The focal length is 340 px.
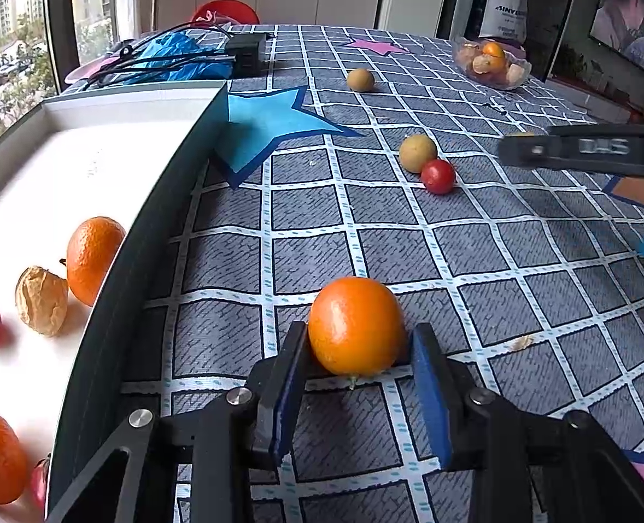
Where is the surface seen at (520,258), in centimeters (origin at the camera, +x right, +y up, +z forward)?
(11.1, 0.1, 16.6)

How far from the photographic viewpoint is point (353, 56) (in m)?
0.394

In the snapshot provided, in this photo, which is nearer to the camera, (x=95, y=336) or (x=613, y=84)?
(x=95, y=336)

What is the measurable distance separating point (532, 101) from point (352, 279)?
0.435 m

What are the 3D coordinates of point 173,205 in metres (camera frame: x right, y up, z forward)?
(-0.078, 0.028, 0.163)

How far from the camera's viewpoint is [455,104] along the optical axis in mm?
307

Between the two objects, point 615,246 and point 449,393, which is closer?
point 449,393

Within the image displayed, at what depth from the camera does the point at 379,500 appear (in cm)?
9.0

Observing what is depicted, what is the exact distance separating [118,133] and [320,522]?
28.7cm

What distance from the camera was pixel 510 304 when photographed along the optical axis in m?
0.145

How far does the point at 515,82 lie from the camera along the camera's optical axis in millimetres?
365

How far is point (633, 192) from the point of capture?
0.237m

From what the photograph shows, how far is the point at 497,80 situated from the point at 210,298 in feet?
1.473

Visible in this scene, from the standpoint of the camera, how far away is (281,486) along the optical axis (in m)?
0.093

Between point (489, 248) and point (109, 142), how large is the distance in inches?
11.03

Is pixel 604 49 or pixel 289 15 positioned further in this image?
pixel 604 49

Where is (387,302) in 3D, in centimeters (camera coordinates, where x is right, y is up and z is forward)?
(2.2, -1.4, 11.1)

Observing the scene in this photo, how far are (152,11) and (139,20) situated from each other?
98 mm

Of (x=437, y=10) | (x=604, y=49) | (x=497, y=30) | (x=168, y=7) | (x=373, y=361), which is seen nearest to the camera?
(x=373, y=361)

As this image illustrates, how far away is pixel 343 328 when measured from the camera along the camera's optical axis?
10.5 cm

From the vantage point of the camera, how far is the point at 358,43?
0.454 metres

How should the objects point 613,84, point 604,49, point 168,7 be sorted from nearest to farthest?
point 168,7
point 604,49
point 613,84

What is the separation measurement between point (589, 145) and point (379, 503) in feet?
0.490
